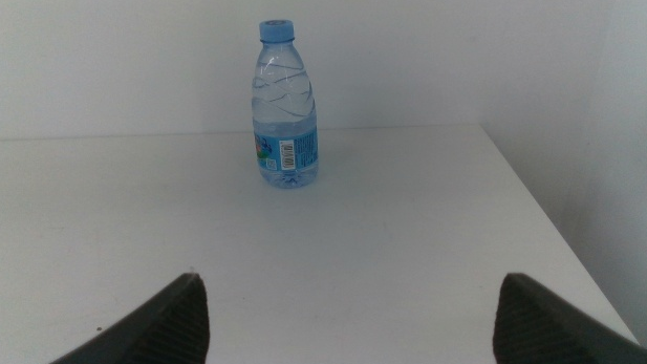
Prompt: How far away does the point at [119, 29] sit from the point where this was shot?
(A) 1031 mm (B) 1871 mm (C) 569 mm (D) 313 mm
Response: (C)

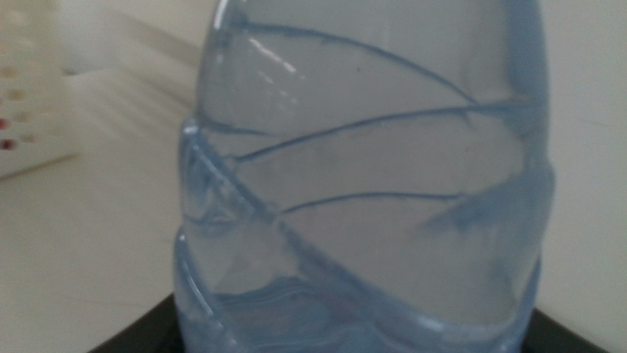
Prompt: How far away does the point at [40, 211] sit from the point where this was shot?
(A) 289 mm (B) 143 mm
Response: (A)

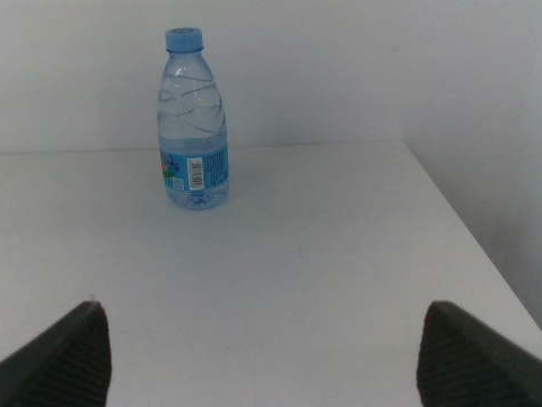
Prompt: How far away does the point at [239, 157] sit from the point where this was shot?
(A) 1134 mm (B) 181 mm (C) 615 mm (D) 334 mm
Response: (C)

